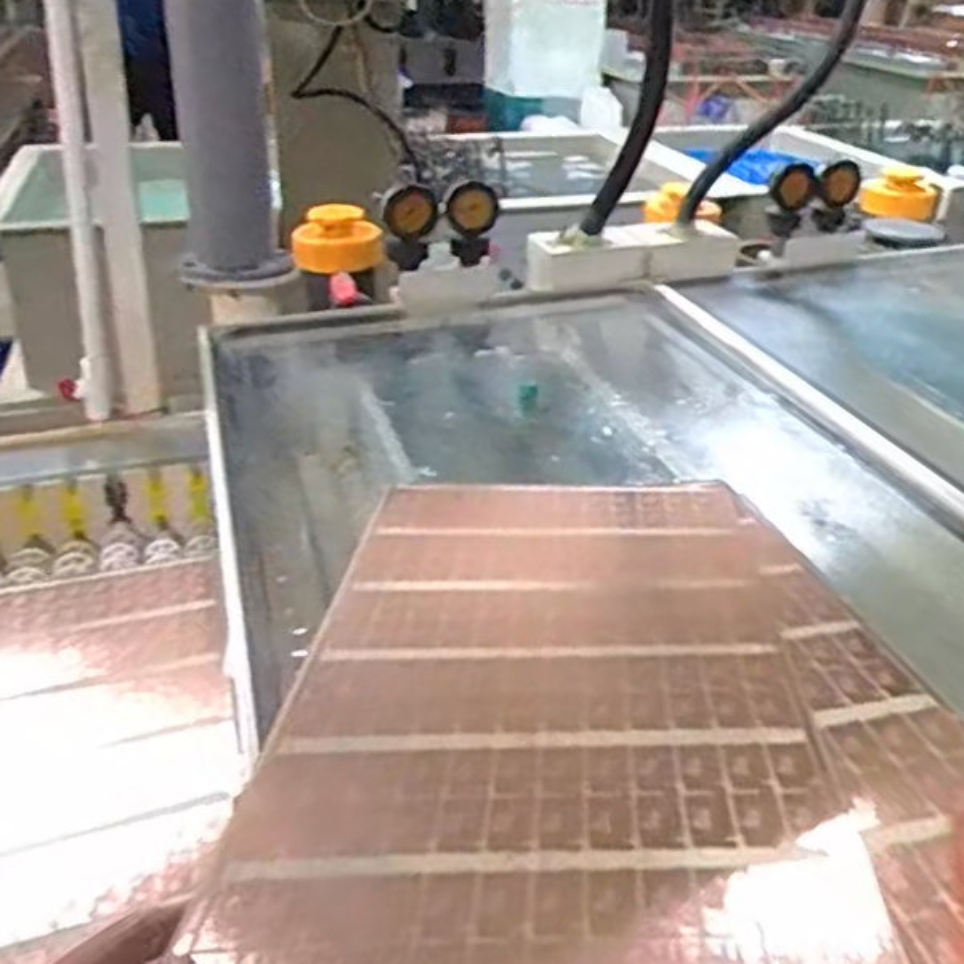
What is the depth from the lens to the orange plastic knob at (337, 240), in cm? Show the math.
Opposite edges: (290, 240), (384, 240)
Real span parallel to the image plane ~ 14.7 cm
Span in the image = 384 - 290 = 94 px
Focal length ~ 930 px
Depth = focal length * real span / span in the image = 930 * 14.7 / 94 = 145.4 cm
